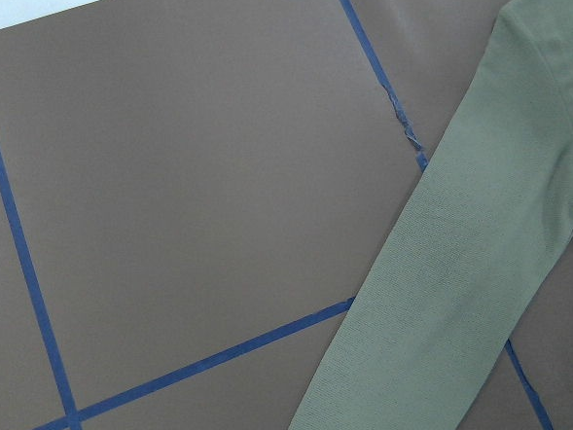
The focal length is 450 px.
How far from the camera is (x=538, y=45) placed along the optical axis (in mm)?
517

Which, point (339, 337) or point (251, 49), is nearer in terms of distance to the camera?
point (339, 337)

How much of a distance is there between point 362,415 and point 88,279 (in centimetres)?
28.6

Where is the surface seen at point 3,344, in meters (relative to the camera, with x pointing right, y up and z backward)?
(-0.257, -0.118, -0.409)

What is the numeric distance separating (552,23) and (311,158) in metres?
0.331

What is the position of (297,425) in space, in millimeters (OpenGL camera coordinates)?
(10, -192, -408)

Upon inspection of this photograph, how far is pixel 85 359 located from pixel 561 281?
47.0 centimetres

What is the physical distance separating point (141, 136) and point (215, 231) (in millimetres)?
124

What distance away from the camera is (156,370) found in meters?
0.413

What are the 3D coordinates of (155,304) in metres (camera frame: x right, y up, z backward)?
(-0.124, -0.084, -0.426)

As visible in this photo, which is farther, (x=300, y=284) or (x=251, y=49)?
(x=251, y=49)

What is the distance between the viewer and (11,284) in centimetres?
42.2

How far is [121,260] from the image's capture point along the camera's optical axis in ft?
1.422

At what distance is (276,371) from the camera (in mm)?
419

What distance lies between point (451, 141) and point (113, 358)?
0.402 meters

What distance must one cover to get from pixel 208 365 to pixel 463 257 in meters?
0.271

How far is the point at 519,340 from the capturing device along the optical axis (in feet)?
1.441

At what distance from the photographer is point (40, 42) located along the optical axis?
0.479 metres

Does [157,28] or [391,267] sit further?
[157,28]

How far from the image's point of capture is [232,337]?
424 mm

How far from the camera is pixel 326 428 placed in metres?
0.409
